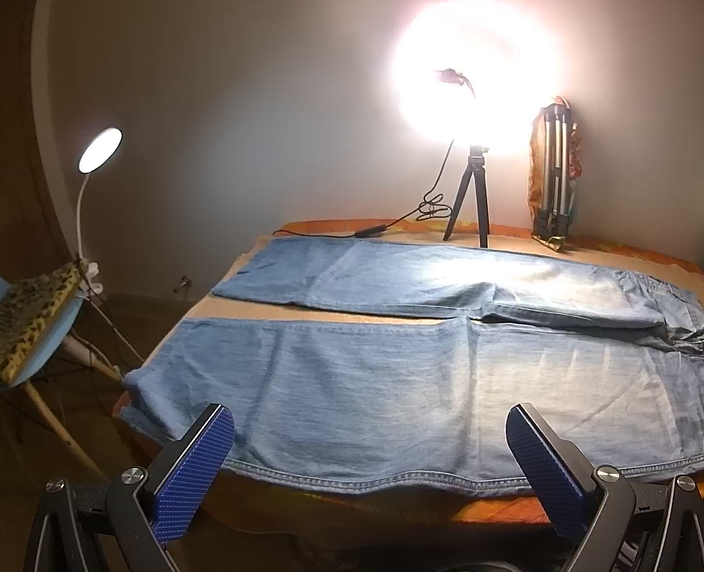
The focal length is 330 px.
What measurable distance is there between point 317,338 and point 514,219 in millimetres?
541

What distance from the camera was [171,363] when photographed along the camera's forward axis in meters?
0.39

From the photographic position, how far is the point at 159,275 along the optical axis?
3.508 feet

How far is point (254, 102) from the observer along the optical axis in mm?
665

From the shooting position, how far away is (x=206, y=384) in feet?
1.14

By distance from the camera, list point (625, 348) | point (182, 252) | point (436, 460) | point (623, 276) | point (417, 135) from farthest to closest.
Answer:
point (182, 252)
point (417, 135)
point (623, 276)
point (625, 348)
point (436, 460)

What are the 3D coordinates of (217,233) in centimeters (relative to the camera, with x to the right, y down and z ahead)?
(-39.9, -16.0, 89.7)

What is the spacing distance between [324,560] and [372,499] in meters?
0.35

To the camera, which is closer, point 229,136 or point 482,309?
point 482,309

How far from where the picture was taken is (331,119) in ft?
2.14

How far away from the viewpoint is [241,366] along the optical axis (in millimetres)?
367

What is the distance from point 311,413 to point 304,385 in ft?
0.12

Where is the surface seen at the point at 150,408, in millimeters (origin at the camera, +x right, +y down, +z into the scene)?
(-236, 136, 304)

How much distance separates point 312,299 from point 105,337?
1.10 m

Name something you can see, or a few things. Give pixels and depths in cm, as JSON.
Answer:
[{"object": "folded tripod", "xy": [553, 192], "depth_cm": 55.2}, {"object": "table", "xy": [487, 512], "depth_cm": 19.2}]

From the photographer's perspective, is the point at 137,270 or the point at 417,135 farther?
the point at 137,270

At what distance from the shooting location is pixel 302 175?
741mm

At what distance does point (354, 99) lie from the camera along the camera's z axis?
24.27 inches
